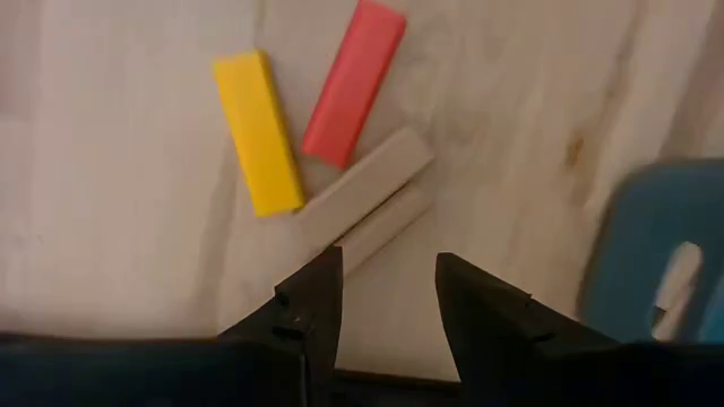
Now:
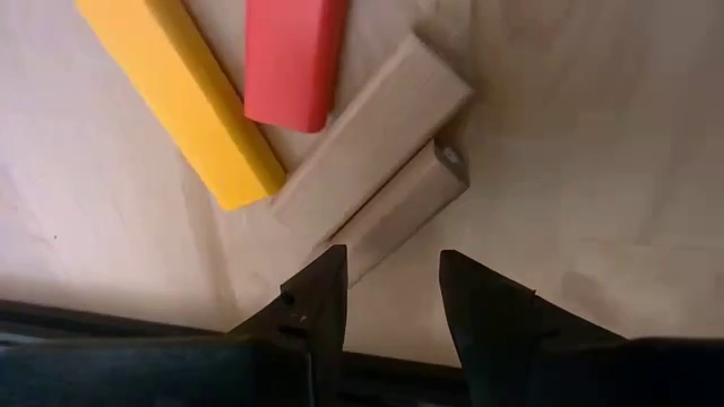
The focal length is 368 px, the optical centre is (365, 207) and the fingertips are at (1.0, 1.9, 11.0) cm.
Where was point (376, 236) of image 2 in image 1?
[362, 245]
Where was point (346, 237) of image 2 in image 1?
[342, 244]
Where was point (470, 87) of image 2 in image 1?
[433, 155]
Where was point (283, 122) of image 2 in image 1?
[325, 158]
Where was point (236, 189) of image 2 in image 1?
[275, 197]
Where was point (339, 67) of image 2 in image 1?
[357, 138]
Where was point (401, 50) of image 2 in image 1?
[399, 132]
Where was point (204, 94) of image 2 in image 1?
[277, 133]
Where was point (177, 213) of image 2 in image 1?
[195, 223]
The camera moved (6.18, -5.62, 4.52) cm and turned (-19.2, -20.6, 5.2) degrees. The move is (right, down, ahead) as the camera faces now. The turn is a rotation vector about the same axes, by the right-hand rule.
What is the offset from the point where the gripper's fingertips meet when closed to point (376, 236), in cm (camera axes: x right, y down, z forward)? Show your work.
Match in image 1: (362, 245)
Lens distortion: small
With the camera's turn undone = (362, 245) rotated by (19.2, 20.6, -5.2) degrees = (500, 111)
Shift in y = 111 - 236 = -125 px
Pixels from centre = 111 - 207 = -96 px
Depth = (focal length * move down - pixels from centre * move ahead) / shift = (368 * (-5.62) - (-96) * 4.52) / (-125) = (-2068.16 - (-433.92)) / (-125) = -1634.24 / (-125) = 13.1 cm
Right of the camera = (x - centre x) * depth / focal length = (376 - 365) * 13.1 / 368 = 0.4 cm
Down from the camera = (y - centre y) * depth / focal length = (236 - 207) * 13.1 / 368 = 1.0 cm
From the fingertips = (right, down, depth) - fingertips = (0.4, 1.0, 13.1) - (1.0, 1.9, 11.0) = (-0.6, -0.9, 2.1) cm
If I closed now, would that point be between the fingertips? no
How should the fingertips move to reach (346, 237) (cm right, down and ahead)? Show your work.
Match in image 1: (342, 244)
Lens distortion: small
With the camera's turn undone = (342, 244) rotated by (19.2, 20.6, -5.2) degrees = (478, 112)
Shift in x = 478 - 346 = 132 px
Pixels from centre = 478 - 365 = 113 px
Depth = (focal length * move right - pixels from centre * move ahead) / shift = (368 * 6.18 - 113 * 4.52) / 132 = (2274.24 - 510.76) / 132 = 1763.48 / 132 = 13.4 cm
Right of the camera = (x - centre x) * depth / focal length = (346 - 365) * 13.4 / 368 = -0.7 cm
Down from the camera = (y - centre y) * depth / focal length = (237 - 207) * 13.4 / 368 = 1.1 cm
From the fingertips = (right, down, depth) - fingertips = (-0.7, 1.1, 13.4) - (1.0, 1.9, 11.0) = (-1.7, -0.8, 2.4) cm
If I closed now, would that point be between the fingertips? no
